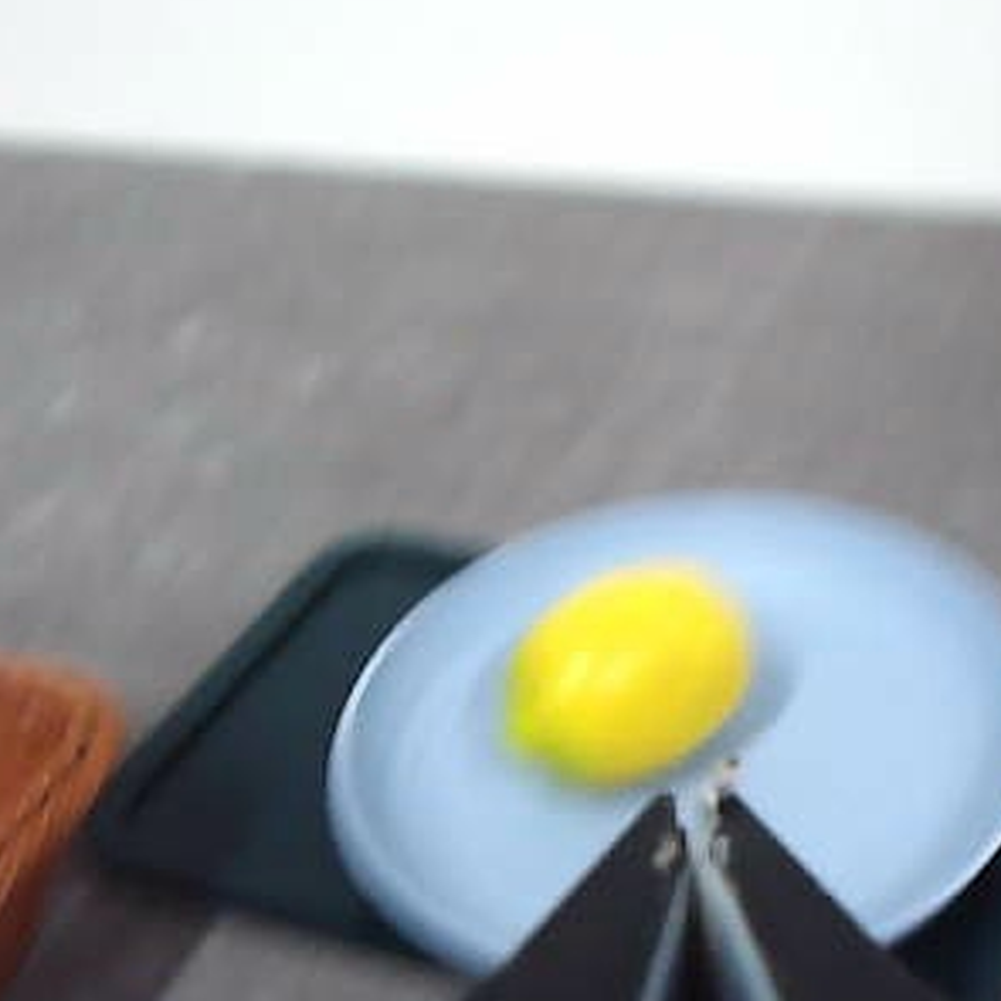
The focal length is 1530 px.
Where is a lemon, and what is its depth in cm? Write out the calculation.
Location: (626, 673)
Edge pixels: (539, 763), (717, 585)
Size in pixels = sqrt((717 - 539)**2 + (763 - 585)**2) = 252 px
Real size ~ 7.1 cm
Distance from the camera = focal length * real size / size in pixels = 1530 * 7.1 / 252 = 43.1 cm
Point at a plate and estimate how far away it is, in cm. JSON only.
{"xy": [907, 714], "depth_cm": 45.1}
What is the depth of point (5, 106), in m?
0.909
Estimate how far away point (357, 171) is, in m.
0.860
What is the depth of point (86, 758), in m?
0.387
